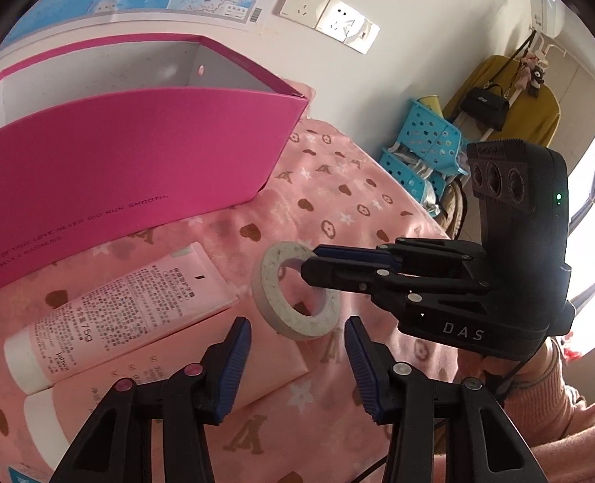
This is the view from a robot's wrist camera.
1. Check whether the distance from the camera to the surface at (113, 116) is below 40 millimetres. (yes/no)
No
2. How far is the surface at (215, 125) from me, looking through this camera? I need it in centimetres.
12.9 centimetres.
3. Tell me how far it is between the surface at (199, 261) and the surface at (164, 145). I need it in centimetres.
Around 7.6 centimetres.
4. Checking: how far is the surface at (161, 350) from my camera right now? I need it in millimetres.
97 millimetres.
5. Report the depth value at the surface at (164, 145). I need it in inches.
Roughly 4.6 inches.
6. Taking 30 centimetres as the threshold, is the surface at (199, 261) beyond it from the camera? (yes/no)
No
